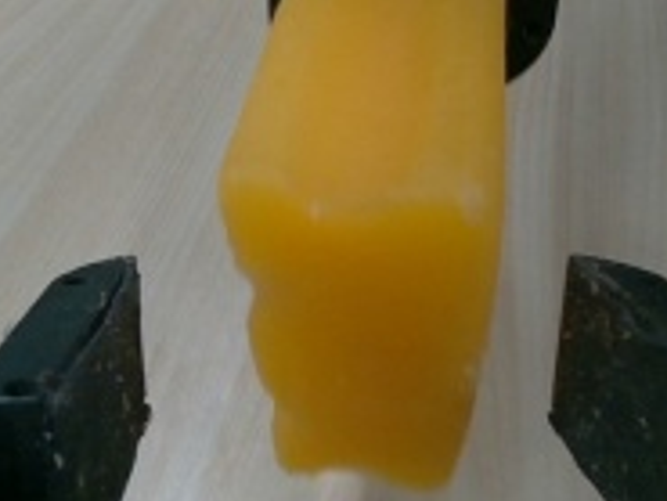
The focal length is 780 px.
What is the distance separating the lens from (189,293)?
19.5 centimetres

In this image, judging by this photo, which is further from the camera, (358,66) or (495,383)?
(495,383)

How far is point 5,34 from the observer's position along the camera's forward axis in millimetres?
273

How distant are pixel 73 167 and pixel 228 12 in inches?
3.67

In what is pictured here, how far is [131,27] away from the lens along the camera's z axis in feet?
0.908

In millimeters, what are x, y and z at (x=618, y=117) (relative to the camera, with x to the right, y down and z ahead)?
(86, -41, 243)

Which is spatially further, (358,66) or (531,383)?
(531,383)

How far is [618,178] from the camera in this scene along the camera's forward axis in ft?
0.736

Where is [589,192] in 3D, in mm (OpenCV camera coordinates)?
(70, -16, 221)

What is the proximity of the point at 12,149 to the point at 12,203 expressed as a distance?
0.081ft

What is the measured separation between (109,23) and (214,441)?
0.175m

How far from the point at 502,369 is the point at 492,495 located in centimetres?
3.1

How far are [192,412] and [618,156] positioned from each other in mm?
142

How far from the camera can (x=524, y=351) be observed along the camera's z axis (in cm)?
18.4

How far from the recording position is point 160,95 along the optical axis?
0.821 ft

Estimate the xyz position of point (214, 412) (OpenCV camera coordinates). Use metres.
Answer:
(-0.027, 0.036, 0.173)

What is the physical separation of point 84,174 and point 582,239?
14.0 cm

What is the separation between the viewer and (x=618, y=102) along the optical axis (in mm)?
247

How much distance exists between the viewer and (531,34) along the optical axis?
0.451 ft

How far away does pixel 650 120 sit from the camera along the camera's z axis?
241mm

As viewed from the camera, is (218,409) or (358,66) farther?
(218,409)
